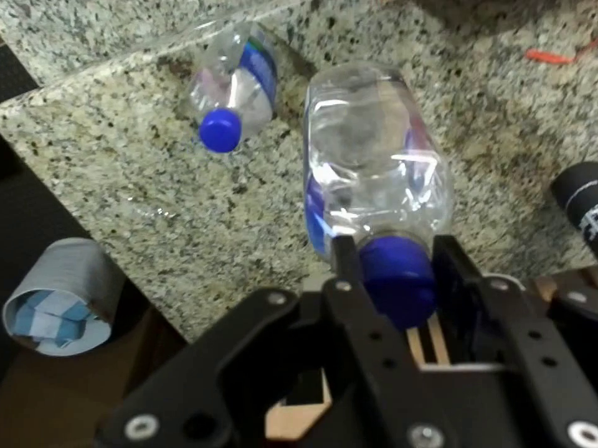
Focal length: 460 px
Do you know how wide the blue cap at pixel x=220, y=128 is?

approx. 3.1 cm

